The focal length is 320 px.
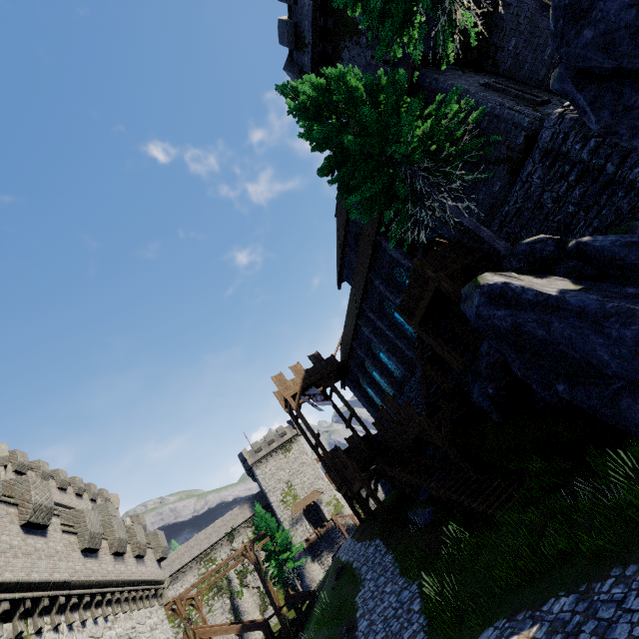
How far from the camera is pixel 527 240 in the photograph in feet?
30.0

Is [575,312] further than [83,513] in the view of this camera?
No

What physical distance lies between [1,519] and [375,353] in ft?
72.0

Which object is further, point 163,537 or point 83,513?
point 163,537

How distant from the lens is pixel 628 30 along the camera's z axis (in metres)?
6.35

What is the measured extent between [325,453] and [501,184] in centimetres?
2080

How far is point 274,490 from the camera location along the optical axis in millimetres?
53250

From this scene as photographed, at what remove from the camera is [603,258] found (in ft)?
26.0

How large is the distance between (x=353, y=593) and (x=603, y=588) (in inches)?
502

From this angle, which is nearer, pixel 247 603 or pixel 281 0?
pixel 281 0

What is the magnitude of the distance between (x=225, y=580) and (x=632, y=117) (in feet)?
208

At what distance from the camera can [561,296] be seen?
738 centimetres

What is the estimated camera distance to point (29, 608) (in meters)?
11.1

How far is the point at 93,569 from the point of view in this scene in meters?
14.8

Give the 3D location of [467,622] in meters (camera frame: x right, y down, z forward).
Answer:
(3.69, 7.54, 7.95)

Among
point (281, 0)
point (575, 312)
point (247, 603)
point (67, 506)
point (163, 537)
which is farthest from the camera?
point (247, 603)

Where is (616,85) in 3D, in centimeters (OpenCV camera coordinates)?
(669, -527, 719)

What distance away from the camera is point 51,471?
102ft

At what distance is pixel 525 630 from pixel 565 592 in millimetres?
1102

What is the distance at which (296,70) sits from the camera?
73.5ft

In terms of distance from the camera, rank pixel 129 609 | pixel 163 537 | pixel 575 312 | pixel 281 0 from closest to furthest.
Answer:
1. pixel 575 312
2. pixel 129 609
3. pixel 281 0
4. pixel 163 537

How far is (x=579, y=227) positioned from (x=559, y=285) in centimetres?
367

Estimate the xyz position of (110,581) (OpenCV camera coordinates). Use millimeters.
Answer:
(-10209, 12792, 15594)
